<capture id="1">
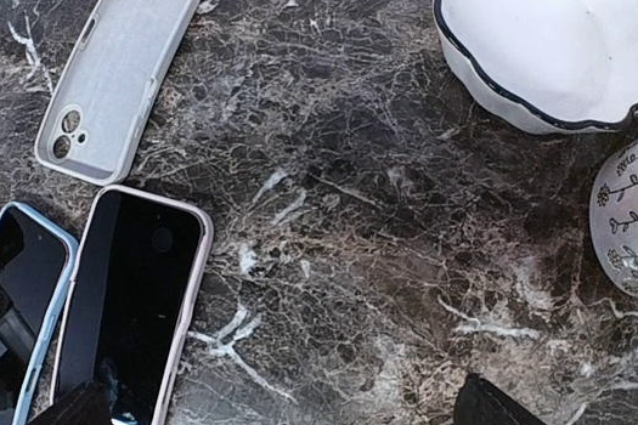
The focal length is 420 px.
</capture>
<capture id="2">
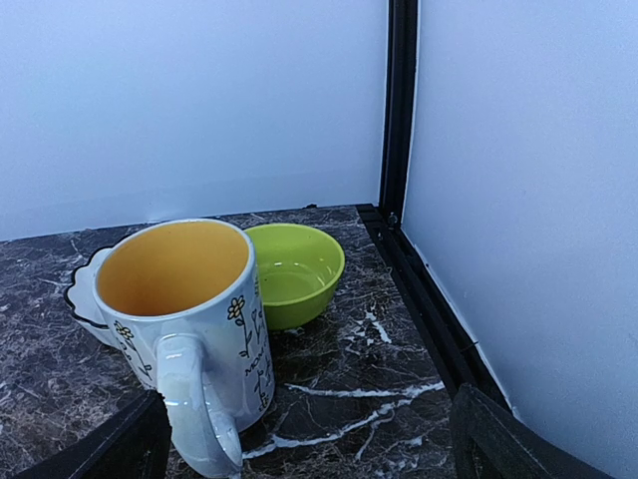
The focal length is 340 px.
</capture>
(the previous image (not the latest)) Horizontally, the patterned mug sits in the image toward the right.
